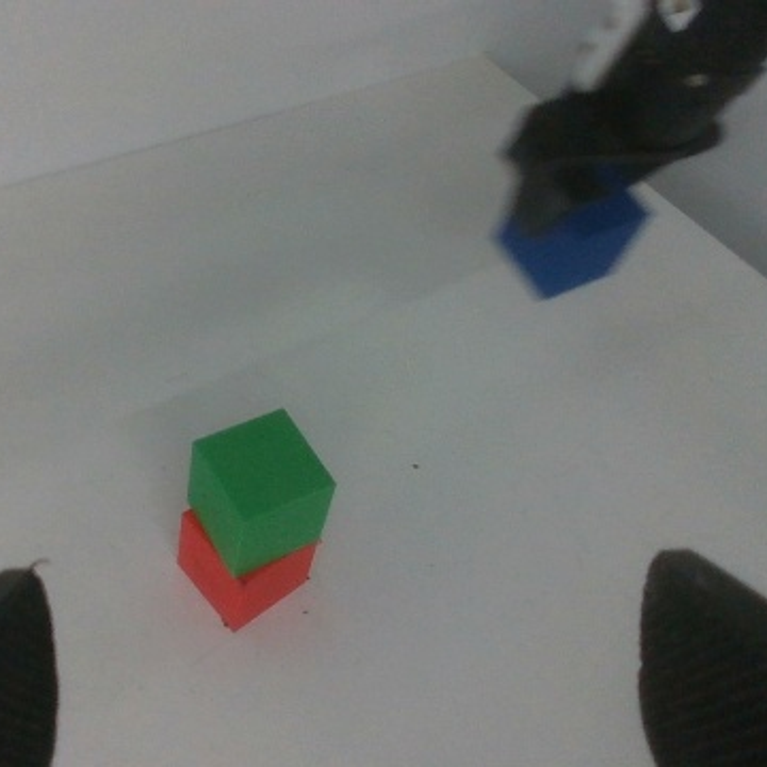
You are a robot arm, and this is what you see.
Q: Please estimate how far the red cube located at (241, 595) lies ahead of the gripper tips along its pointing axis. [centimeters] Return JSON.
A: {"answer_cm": 30.7}
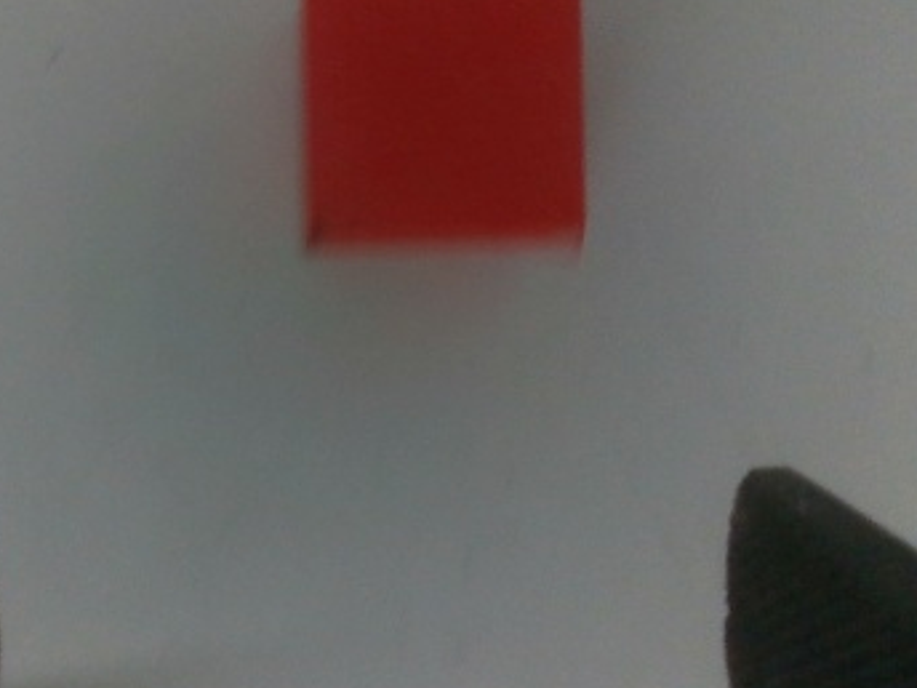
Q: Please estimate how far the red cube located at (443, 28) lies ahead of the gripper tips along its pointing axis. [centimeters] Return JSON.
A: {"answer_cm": 11.2}
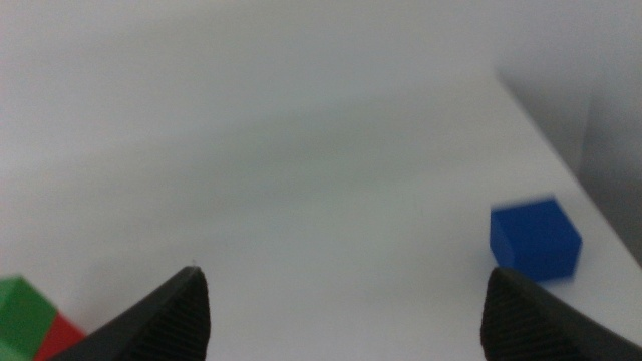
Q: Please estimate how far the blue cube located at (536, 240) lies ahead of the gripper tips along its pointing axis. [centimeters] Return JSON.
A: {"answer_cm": 18.9}
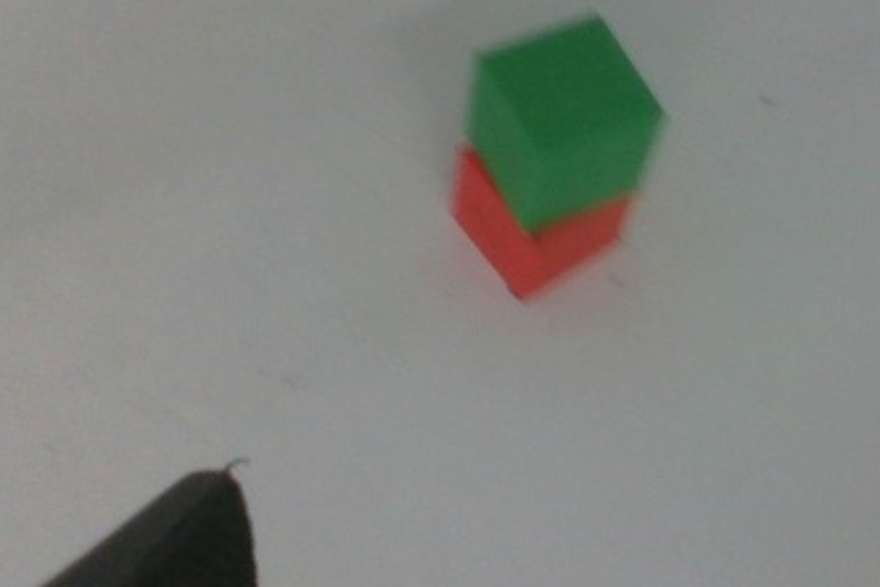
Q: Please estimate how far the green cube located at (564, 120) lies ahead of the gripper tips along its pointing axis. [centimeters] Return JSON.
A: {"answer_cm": 28.8}
